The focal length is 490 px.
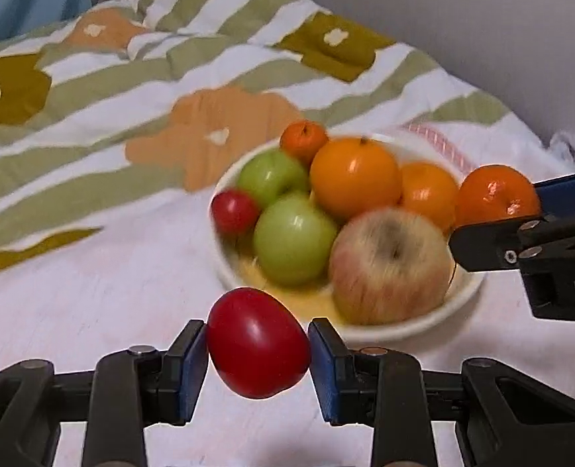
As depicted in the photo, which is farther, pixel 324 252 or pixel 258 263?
pixel 258 263

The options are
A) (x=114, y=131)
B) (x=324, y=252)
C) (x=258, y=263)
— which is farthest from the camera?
(x=114, y=131)

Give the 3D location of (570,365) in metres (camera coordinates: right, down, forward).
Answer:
(0.193, 0.090, 0.288)

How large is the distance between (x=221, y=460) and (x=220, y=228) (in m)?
0.147

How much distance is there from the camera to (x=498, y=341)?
30.4 cm

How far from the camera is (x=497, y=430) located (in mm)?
73

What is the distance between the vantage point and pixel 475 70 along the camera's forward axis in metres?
1.041

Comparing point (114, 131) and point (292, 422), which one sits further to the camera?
point (114, 131)

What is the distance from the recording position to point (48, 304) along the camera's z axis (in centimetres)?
32.2

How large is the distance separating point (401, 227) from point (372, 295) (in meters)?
0.044

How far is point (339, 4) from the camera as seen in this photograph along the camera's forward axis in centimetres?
132.7

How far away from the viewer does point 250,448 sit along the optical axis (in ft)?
0.848

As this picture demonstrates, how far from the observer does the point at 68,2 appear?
50.13 inches

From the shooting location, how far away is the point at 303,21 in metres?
1.002

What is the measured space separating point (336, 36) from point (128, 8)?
22.26 inches

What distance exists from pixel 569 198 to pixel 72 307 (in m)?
0.309

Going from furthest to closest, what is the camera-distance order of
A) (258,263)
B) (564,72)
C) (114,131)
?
1. (564,72)
2. (114,131)
3. (258,263)

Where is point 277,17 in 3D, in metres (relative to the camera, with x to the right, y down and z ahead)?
(-0.017, -0.476, 1.019)

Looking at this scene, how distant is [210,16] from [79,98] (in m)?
0.416

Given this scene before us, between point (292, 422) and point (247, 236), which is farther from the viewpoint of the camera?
point (247, 236)

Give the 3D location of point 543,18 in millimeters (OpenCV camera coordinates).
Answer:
(514, -420, 818)

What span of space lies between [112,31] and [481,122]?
81.1 cm

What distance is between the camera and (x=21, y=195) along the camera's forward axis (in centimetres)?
65.8
